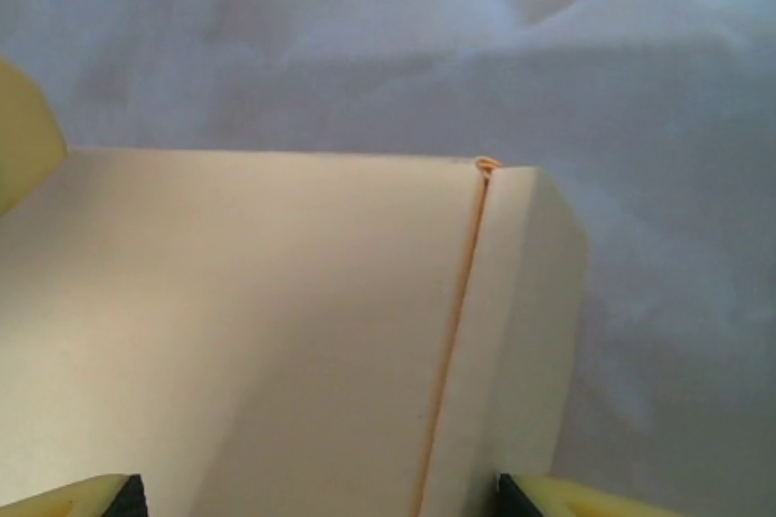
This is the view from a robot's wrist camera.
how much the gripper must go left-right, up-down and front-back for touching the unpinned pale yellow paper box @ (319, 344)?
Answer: I'd say 0.000 meters to the left, 0.016 meters up and 0.015 meters forward.
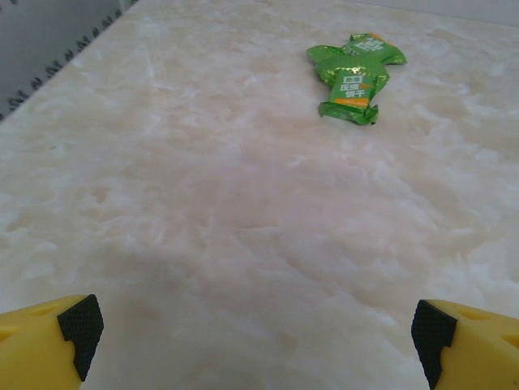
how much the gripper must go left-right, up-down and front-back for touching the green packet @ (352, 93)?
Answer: I'd say 0.077 meters to the right, 0.034 meters up and 0.199 meters forward.
